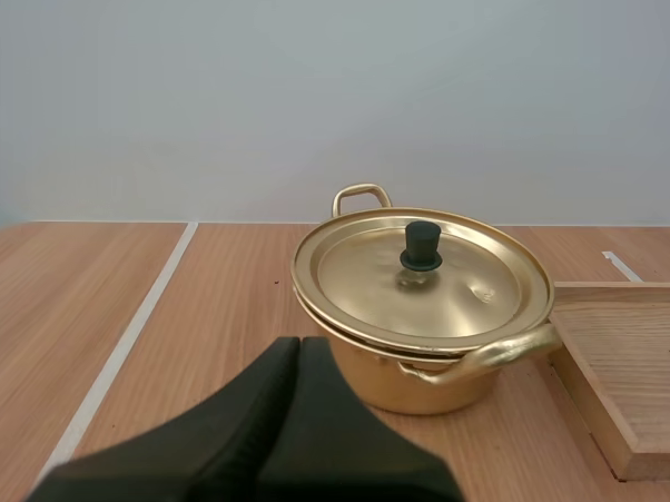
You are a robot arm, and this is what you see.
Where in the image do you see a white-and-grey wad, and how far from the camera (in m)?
No white-and-grey wad visible.
Which is the more faraway one, the point at (394, 74) or the black knob?
The point at (394, 74).
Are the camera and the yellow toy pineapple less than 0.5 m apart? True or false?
No yellow toy pineapple in this image.
